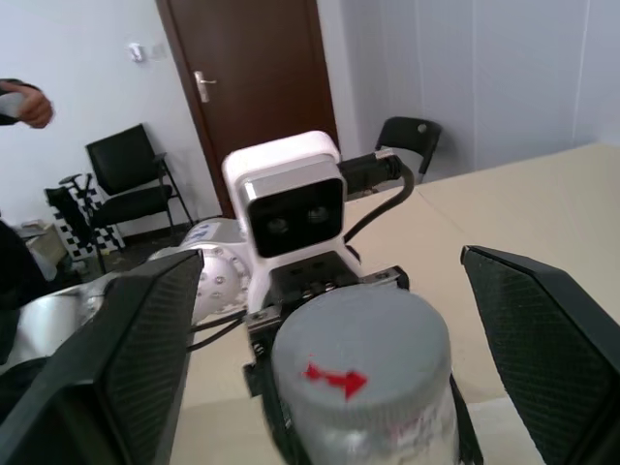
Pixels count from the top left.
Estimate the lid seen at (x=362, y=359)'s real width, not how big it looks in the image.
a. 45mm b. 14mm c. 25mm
a
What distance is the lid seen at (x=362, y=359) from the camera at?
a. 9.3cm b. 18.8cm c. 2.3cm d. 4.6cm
a
